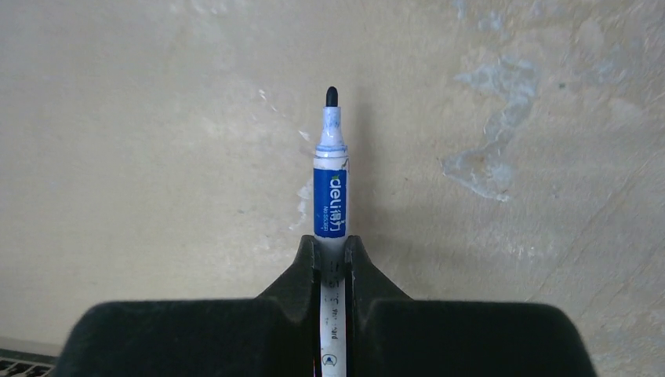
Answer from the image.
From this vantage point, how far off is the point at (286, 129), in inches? 6.3 inches.
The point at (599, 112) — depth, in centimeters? 13.4 centimeters.
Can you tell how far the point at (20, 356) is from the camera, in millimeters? 229 millimeters.
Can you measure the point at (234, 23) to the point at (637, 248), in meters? 0.201 meters.
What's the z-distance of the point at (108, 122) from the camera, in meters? 0.178 meters.
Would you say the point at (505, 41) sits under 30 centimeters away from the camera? Yes.
